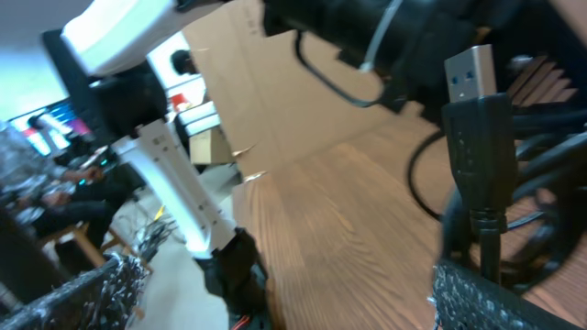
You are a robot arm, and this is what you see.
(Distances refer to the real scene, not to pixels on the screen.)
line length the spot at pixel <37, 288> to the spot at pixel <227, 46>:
33.0 inches
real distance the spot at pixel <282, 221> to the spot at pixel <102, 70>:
20.3 inches
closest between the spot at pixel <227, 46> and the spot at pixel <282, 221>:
the spot at pixel <282, 221>
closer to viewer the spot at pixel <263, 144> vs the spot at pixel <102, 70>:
the spot at pixel <102, 70>
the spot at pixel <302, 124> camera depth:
39.7 inches
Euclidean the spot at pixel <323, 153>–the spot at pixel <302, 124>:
4.8 inches
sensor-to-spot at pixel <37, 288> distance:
5.8 inches
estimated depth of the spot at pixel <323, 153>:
39.9 inches
